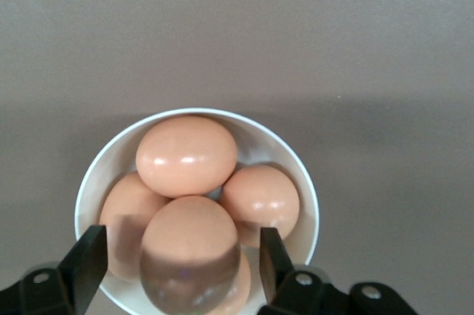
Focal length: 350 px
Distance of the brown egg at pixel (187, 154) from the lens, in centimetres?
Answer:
The brown egg at pixel (187, 154) sits about 16.1 centimetres away.
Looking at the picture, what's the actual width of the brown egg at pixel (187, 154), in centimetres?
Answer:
Looks like 5.0 centimetres.
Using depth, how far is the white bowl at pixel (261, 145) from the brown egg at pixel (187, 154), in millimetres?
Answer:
Looks like 47 millimetres.
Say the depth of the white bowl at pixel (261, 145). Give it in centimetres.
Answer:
Approximately 18.8 centimetres.
